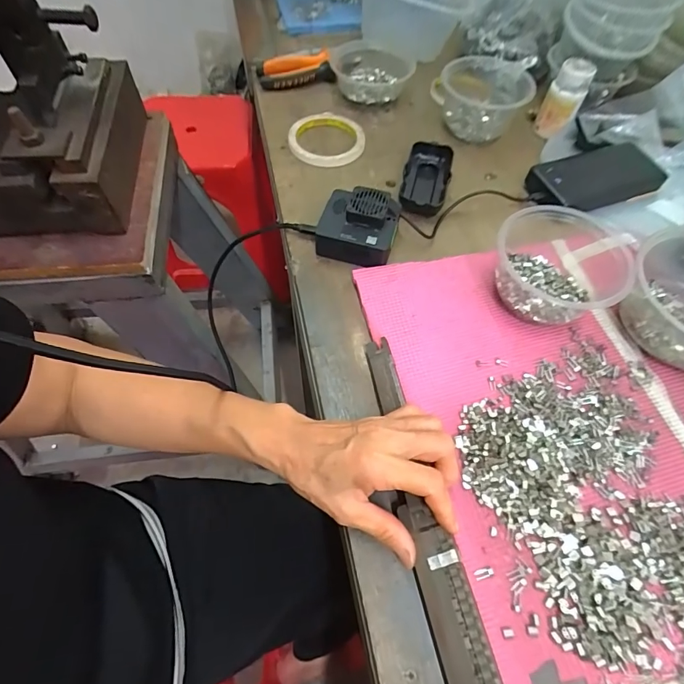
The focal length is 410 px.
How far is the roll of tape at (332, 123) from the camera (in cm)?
53.3
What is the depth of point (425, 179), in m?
0.48
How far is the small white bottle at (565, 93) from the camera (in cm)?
52.8
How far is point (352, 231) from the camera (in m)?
0.42
